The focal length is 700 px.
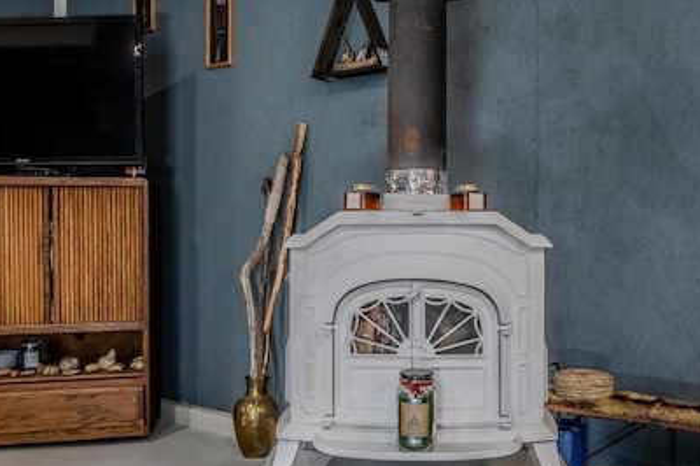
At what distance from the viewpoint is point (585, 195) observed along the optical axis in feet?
7.99

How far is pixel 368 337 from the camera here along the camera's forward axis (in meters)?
1.95

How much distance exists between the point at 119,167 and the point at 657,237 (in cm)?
241

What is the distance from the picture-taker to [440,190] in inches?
83.5

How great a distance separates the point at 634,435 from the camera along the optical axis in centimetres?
234

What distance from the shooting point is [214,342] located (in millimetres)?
3525

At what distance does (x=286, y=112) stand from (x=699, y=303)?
1.94 m

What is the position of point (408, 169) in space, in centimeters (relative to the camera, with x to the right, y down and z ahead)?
(18, -19, 211)

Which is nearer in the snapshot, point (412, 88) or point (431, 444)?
point (431, 444)

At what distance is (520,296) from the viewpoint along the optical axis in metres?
1.86

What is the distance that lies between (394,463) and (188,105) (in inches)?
86.7

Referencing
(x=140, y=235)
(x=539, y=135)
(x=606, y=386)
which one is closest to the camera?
(x=606, y=386)

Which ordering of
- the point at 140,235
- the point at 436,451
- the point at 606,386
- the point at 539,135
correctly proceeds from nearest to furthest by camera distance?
the point at 436,451 → the point at 606,386 → the point at 539,135 → the point at 140,235

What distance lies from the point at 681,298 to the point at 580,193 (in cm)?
50

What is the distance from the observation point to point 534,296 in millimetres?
1859

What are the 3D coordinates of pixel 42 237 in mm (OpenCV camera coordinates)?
(-1389, 20, 3273)

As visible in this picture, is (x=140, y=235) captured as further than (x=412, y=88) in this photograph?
Yes

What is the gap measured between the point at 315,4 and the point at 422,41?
1136mm

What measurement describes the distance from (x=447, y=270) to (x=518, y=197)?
831 mm

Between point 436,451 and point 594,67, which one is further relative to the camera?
point 594,67

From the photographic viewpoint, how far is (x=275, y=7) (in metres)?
3.27

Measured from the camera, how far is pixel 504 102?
102 inches

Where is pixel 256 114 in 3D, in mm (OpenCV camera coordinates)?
(-442, -563, 3359)
